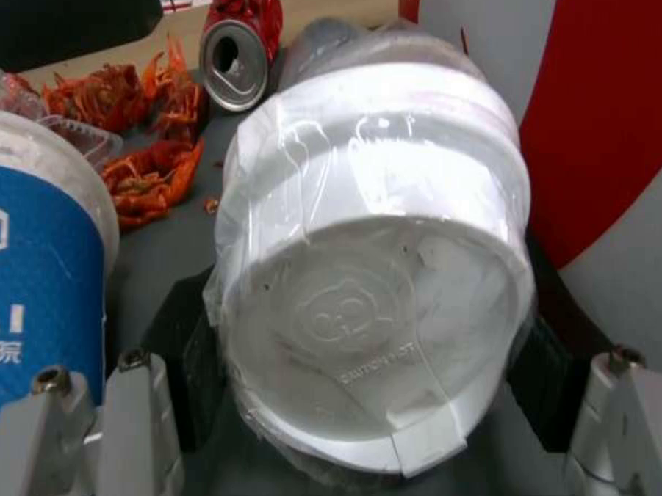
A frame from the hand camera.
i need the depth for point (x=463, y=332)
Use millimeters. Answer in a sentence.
The range from the camera to point (x=463, y=332) is 94 mm.

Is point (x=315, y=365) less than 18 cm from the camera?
yes

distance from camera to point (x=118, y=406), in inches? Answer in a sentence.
The estimated depth of point (x=118, y=406) from the camera is 3 in.

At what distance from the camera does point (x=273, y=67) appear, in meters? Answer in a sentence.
The distance between the lens and point (x=273, y=67) is 0.34 m.

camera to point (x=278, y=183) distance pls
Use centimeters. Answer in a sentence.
The z-distance from the camera to point (x=278, y=183) is 8 cm.

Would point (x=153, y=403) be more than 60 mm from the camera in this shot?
yes

